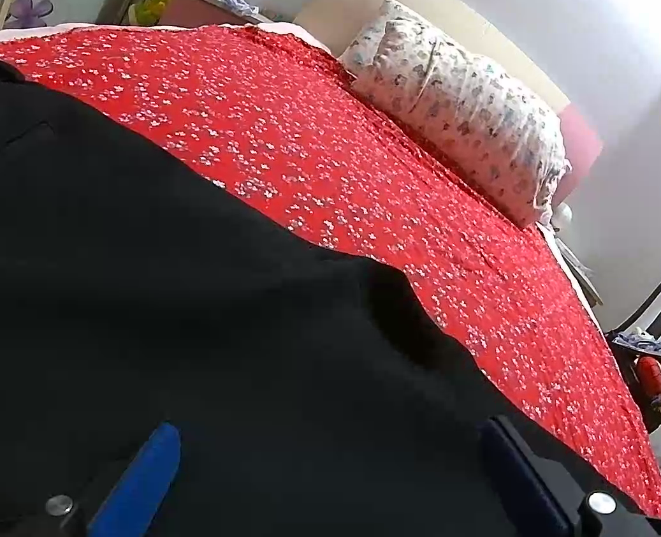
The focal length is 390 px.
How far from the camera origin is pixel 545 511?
64 millimetres

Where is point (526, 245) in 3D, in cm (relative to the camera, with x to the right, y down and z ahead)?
(55.0, -7.7, 100.9)

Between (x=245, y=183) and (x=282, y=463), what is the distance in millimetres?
245

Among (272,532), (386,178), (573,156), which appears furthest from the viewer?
(573,156)

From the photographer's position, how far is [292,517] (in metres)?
0.132

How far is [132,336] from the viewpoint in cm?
14.4

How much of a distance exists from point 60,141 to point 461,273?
1.556 feet

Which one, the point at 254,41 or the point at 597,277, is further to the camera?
the point at 597,277

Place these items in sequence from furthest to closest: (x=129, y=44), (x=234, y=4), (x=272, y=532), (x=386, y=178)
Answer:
1. (x=234, y=4)
2. (x=386, y=178)
3. (x=129, y=44)
4. (x=272, y=532)

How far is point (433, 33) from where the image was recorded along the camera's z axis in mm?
1055

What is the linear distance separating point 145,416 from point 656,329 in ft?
7.277

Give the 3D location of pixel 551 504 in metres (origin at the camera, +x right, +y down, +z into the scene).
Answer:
(0.049, 0.050, 0.064)

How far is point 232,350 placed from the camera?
6.82 inches

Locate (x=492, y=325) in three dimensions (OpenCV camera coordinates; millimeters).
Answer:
(195, 65, 440)

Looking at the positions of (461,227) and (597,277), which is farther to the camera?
(597,277)

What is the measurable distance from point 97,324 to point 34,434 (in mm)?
52

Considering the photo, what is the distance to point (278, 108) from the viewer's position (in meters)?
0.545

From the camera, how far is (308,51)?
3.722 ft

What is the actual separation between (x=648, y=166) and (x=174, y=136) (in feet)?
7.517

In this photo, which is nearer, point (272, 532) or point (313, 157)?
point (272, 532)

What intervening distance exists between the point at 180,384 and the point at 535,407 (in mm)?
375

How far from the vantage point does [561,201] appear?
1655 millimetres

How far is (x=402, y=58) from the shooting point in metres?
0.971
